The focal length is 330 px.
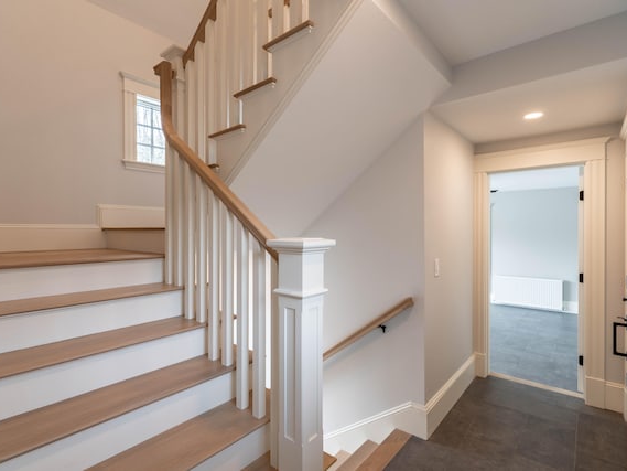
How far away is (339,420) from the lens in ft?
8.90

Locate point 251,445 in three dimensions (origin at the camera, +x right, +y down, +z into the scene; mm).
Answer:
(-251, 845, 1315)

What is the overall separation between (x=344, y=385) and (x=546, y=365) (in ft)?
7.89

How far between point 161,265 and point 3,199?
172 cm

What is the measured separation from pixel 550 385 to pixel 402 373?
5.76 feet

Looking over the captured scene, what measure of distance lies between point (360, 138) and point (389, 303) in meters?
1.19

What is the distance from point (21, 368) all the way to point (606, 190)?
12.3 ft

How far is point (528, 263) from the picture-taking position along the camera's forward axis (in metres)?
6.62

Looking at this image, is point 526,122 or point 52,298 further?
point 526,122

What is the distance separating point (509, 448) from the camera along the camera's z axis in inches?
86.3

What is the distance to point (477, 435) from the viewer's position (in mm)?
2325

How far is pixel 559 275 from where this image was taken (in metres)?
6.31

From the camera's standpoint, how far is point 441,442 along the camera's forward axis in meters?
2.24

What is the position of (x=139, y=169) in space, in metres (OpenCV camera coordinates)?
(-1.80, -0.69, 3.32)

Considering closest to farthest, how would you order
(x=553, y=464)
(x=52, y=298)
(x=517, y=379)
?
1. (x=52, y=298)
2. (x=553, y=464)
3. (x=517, y=379)

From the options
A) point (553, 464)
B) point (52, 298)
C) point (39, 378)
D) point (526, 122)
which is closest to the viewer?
point (39, 378)

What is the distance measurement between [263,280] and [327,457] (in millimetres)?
863

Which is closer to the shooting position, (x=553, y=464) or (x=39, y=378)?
(x=39, y=378)

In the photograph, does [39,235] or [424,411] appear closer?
[424,411]

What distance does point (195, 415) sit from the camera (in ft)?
4.53

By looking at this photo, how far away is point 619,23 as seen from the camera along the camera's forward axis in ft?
5.63

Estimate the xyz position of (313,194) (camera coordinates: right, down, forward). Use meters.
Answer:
(0.00, -0.31, 2.49)

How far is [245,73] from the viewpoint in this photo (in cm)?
188
